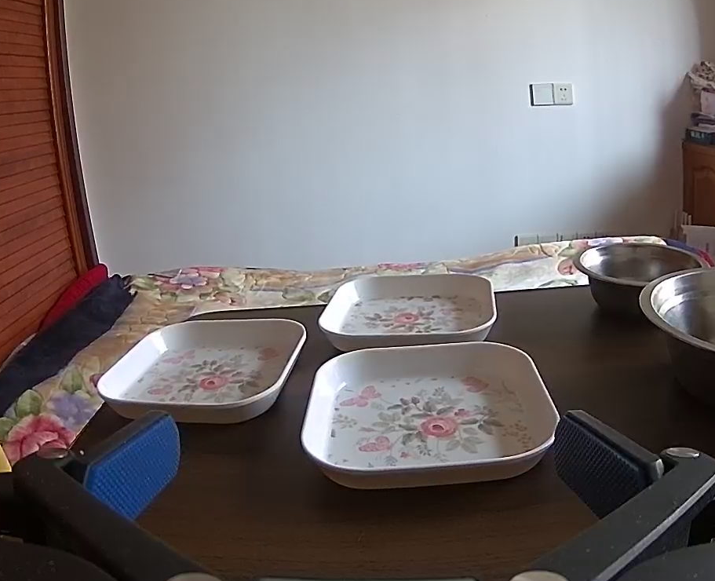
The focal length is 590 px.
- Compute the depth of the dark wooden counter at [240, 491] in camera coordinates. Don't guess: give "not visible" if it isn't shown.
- Roughly 1.0 feet from the viewpoint.
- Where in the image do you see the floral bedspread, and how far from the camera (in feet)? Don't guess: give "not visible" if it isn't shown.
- [240, 283], 4.9 feet
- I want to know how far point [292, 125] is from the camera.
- Around 7.2 feet.
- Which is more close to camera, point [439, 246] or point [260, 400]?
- Point [260, 400] is closer to the camera.
